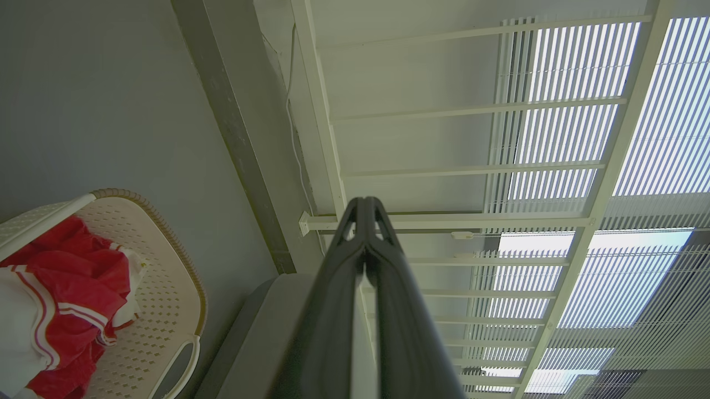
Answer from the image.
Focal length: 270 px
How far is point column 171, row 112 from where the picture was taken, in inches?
22.0 in
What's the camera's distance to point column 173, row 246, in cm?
40.2 cm
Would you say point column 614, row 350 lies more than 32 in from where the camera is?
yes
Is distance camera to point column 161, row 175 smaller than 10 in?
no
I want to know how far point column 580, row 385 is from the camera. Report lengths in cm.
152.8 cm
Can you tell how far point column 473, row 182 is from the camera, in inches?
40.1 in
